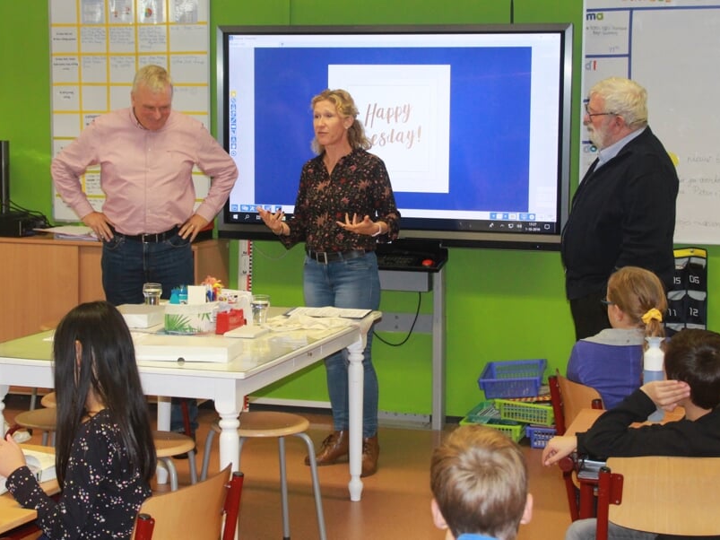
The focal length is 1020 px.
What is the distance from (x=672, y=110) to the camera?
4.89 m

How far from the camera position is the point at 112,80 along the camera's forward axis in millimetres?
5606

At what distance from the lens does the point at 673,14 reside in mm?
4856

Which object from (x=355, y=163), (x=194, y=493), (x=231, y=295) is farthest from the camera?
(x=355, y=163)

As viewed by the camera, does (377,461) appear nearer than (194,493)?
No

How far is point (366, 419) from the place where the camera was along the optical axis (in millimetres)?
4504

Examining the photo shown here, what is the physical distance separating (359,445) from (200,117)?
228cm

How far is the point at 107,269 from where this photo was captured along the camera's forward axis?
450 cm

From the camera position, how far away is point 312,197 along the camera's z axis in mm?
4374

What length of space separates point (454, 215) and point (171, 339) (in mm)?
2222

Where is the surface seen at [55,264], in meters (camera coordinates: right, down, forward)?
(-1.57, -0.03, 5.27)

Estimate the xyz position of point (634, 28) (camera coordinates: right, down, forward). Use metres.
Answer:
(1.32, -1.16, 4.90)

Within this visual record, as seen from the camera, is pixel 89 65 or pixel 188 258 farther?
pixel 89 65

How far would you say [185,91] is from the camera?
5.51 m

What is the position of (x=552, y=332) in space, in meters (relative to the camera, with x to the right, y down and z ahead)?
(0.99, 0.32, 5.25)

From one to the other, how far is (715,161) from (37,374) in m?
3.35

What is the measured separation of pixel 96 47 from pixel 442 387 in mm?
2646

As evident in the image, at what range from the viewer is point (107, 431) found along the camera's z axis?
7.17 feet

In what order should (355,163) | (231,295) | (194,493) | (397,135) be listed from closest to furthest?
1. (194,493)
2. (231,295)
3. (355,163)
4. (397,135)

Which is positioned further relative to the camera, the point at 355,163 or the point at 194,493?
the point at 355,163

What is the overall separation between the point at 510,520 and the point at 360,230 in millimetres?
2519

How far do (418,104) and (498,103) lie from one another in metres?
0.40

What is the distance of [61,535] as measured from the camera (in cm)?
212
